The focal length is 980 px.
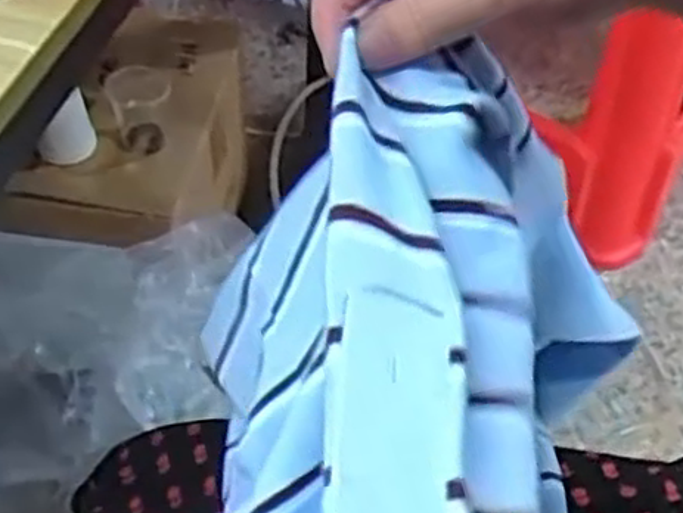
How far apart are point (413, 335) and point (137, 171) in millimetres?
791

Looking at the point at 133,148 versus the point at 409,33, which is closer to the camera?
the point at 409,33

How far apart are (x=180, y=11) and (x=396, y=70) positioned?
1.44m

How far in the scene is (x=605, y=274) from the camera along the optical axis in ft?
4.32

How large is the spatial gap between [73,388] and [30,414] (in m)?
0.09

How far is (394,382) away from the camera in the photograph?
0.762 feet

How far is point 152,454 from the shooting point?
0.53 metres

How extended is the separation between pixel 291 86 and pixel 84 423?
682 mm

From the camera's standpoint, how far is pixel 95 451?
3.307 ft

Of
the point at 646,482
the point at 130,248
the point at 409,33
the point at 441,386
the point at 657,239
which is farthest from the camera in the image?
the point at 657,239

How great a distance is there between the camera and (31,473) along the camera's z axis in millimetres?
1041

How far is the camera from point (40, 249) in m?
1.02

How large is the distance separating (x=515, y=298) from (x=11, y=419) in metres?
0.89

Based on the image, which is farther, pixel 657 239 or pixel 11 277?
pixel 657 239

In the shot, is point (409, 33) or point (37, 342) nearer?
point (409, 33)

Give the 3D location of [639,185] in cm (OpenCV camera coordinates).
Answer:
(39.0, -9.4, 129.7)

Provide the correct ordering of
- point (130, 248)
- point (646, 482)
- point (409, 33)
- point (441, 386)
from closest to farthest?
1. point (441, 386)
2. point (409, 33)
3. point (646, 482)
4. point (130, 248)

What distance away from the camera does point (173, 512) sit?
1.648ft

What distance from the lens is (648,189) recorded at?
1.31 m

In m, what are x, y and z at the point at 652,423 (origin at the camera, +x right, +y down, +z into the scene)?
(0.373, 0.201, 1.198)

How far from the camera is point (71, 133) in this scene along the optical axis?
1.02 m

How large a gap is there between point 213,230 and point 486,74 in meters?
0.67

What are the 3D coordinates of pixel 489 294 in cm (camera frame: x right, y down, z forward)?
(4.2, 1.1, 27.8)
